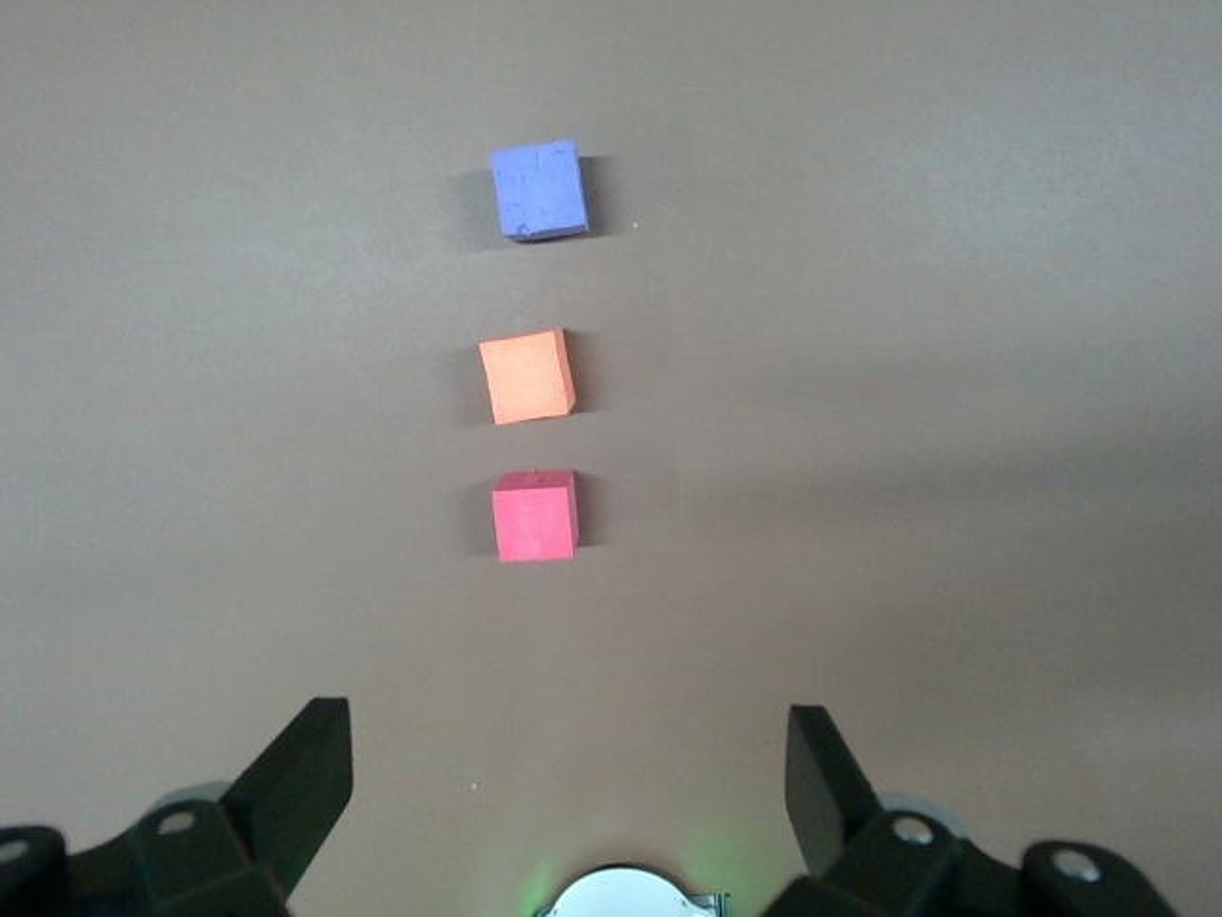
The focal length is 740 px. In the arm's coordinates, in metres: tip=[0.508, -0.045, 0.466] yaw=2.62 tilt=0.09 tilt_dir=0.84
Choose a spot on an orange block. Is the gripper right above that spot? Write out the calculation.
Orange block: at (527, 367)
Where the gripper would land: (615, 440)
Offset right in the image: about -0.064 m
Offset up in the image: about 0.065 m
Image right, in the arm's axes = (cos(yaw), sin(yaw)) = (cos(2.62), sin(2.62)) = (-0.867, 0.498)
Image up, in the arm's axes = (-sin(yaw), cos(yaw)) = (-0.498, -0.867)
Move = offset right * image right + offset up * image up = -0.064 * (-0.867, 0.498) + 0.065 * (-0.498, -0.867) = (0.023, -0.088) m
New position = tip + move = (0.508, -0.045) + (0.023, -0.088) = (0.531, -0.133) m
Distance to move = sqrt(0.023^2 + (-0.088)^2) = 0.091 m
Lined up (within 0.02 m)? 0.091 >= 0.02, so no
